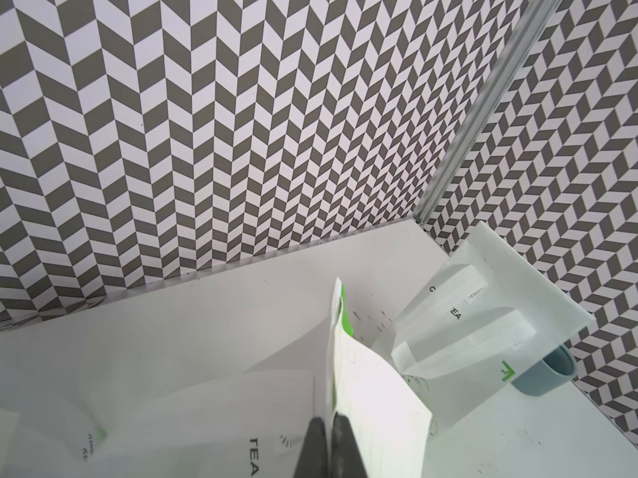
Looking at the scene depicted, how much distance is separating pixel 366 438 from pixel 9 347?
0.447m

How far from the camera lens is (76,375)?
34.8cm

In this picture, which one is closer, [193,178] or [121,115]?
[121,115]

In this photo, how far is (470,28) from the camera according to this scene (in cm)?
49.3

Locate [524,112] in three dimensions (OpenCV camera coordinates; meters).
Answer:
(0.380, -0.220, 0.594)

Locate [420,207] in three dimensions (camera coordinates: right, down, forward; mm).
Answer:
(256, -71, 788)

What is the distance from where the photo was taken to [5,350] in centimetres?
34.3

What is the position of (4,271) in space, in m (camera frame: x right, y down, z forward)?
(-0.350, 0.035, 0.339)

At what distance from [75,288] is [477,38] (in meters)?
0.689

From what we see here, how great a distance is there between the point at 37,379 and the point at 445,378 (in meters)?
0.443

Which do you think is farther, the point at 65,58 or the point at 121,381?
the point at 121,381

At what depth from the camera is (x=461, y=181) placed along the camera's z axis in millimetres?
717

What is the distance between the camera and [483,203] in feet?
2.257

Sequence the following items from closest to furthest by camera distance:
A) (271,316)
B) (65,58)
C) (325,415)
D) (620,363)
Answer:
1. (325,415)
2. (65,58)
3. (271,316)
4. (620,363)

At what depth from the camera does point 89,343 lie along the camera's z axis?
1.228ft

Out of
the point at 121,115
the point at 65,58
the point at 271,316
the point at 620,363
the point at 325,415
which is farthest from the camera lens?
the point at 620,363

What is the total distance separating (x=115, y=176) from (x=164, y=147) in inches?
2.39

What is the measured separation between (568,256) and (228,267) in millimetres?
613

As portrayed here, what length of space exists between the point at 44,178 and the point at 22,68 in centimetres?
9.7

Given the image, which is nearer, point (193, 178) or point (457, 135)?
point (193, 178)

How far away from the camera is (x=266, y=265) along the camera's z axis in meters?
0.535

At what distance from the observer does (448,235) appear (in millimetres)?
768

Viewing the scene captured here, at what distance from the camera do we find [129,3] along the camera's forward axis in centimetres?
26.0
